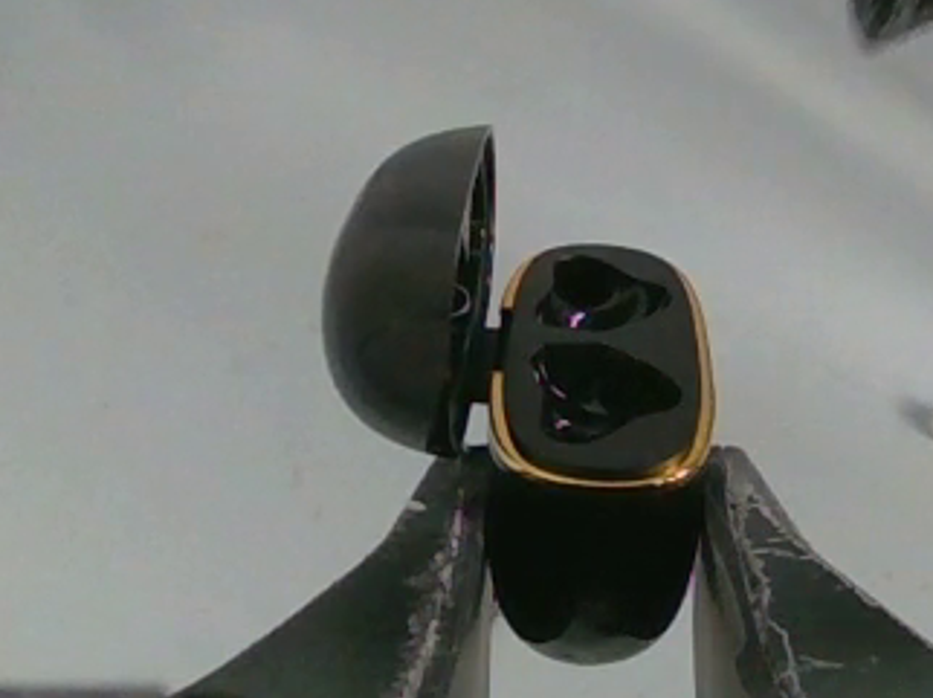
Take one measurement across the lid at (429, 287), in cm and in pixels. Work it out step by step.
Physical size: about 1.6 cm
Edge pixels: (327, 279), (488, 292)
Apparent size = sqrt((488 - 327)^2 + (292 - 279)^2) = 162 px
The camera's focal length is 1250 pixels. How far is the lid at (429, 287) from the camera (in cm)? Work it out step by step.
Distance from the camera = focal length * physical size / apparent size = 1250 * 1.6 / 162 = 12.3 cm
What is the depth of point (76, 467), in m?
0.366
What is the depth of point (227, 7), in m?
0.502
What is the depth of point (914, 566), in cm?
43.8
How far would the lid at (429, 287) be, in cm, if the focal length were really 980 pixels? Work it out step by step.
Distance from the camera = focal length * physical size / apparent size = 980 * 1.6 / 162 = 9.7 cm
